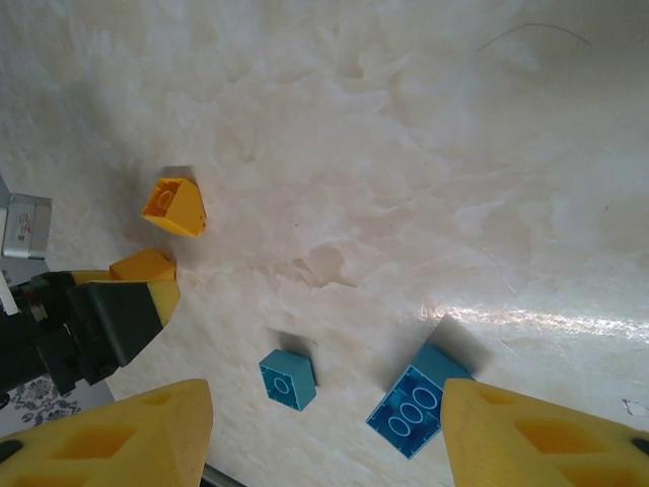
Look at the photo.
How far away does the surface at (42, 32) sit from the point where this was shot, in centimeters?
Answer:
31.9 centimeters
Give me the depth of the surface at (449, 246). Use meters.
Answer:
0.183 meters
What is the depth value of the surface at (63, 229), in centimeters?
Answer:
47.1 centimeters
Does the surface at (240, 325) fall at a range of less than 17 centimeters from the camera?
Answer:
No
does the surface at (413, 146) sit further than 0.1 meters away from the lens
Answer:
Yes
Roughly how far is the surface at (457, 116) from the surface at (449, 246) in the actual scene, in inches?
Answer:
2.3 inches
